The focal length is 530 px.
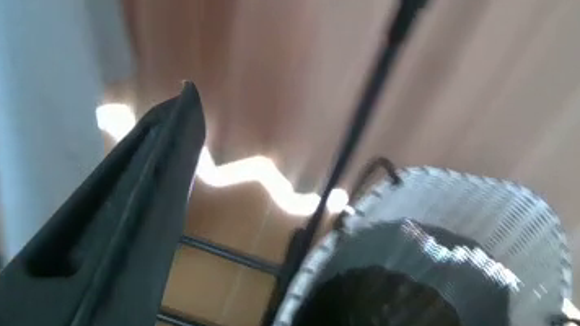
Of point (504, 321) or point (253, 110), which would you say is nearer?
point (504, 321)

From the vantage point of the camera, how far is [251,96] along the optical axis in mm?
1111

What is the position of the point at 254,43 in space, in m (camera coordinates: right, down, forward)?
(-0.061, -0.225, 0.997)

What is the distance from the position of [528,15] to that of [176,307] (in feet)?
2.760

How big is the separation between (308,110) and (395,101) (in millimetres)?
188

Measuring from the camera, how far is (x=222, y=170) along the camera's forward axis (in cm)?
125.4

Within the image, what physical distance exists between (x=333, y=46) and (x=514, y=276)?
1.660ft

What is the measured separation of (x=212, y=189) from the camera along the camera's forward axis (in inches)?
48.25

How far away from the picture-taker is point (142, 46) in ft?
3.523

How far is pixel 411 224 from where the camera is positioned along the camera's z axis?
93.8 cm

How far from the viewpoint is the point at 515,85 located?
0.897m

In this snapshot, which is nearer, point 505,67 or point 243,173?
point 505,67

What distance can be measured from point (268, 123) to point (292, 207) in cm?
21.1

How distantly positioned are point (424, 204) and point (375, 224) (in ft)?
0.297

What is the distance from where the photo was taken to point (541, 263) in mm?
777

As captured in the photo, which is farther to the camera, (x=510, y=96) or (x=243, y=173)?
(x=243, y=173)

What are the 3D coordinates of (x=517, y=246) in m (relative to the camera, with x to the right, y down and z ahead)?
(0.380, 0.141, 0.842)

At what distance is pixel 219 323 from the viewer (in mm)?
1075

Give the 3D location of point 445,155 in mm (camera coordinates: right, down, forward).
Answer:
(323, -14, 1055)

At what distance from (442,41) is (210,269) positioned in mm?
652

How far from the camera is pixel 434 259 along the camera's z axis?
1001 millimetres
